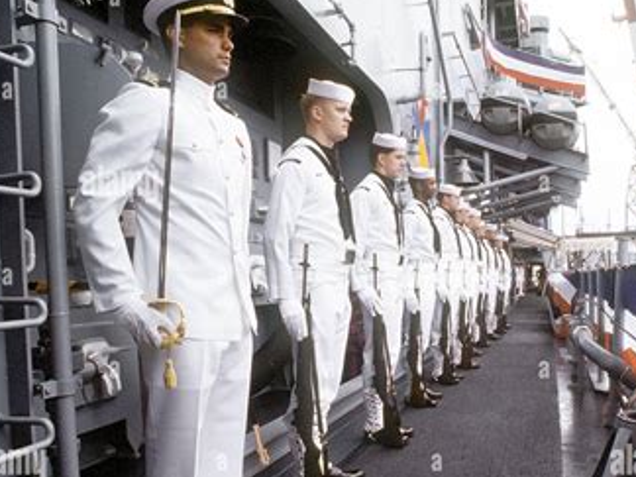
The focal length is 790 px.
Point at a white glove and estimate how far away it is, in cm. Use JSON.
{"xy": [144, 322], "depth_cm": 225.0}
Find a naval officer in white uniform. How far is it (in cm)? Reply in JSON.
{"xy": [191, 279], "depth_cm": 244.2}
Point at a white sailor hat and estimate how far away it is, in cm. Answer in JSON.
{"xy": [193, 0], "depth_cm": 249.2}
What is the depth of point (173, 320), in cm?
231.5
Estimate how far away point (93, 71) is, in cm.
290.2
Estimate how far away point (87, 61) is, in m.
2.893
